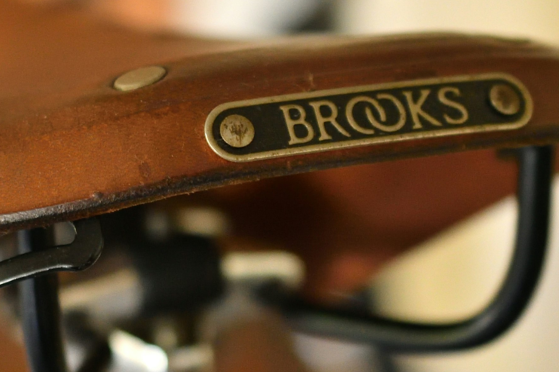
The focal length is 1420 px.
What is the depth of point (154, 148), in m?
0.25
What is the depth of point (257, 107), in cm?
25.1
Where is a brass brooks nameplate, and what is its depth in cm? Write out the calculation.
Location: (367, 114)
Edges: (205, 134), (530, 97)
Apparent size = sqrt((530 - 205)^2 + (134 - 97)^2) = 327 px
Physical size: about 5.8 cm
Depth = focal length * physical size / apparent size = 1420 * 5.8 / 327 = 25.2 cm
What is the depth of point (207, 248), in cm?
33.6
